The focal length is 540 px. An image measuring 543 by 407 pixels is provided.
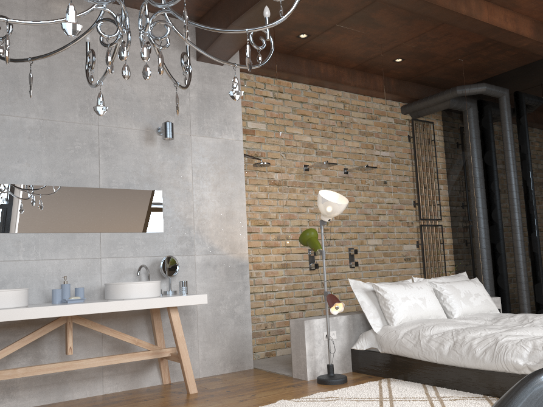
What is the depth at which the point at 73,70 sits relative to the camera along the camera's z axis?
4.55 meters

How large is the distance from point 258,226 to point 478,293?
236cm

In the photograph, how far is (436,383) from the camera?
4002mm

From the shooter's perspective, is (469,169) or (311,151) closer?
(311,151)

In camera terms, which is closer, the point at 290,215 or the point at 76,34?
the point at 76,34

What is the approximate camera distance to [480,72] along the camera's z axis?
280 inches

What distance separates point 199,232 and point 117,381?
1.46 m

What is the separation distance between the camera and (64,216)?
14.3 ft

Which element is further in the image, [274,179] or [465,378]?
[274,179]

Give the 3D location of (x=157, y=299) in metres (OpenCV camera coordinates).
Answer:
(-0.87, 0.73, 4.11)

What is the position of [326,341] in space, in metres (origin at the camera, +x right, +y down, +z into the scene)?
(0.47, 1.19, 4.64)

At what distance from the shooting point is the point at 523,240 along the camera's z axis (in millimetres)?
6680

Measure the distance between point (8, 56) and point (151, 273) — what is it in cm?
287

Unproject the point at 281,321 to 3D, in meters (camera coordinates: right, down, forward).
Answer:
(0.11, 1.30, 5.92)

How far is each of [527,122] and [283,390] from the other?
15.9 feet

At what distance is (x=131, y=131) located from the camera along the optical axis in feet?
15.6

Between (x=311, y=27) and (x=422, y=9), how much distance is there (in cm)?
108

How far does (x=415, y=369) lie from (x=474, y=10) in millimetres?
3281

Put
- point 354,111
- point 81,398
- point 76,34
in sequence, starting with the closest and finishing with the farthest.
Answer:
point 76,34 → point 81,398 → point 354,111

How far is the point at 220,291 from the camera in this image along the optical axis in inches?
199

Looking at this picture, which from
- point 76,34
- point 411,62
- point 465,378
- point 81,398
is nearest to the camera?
point 76,34

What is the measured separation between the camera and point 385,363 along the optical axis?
14.5 feet

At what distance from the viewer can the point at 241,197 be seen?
5.33m
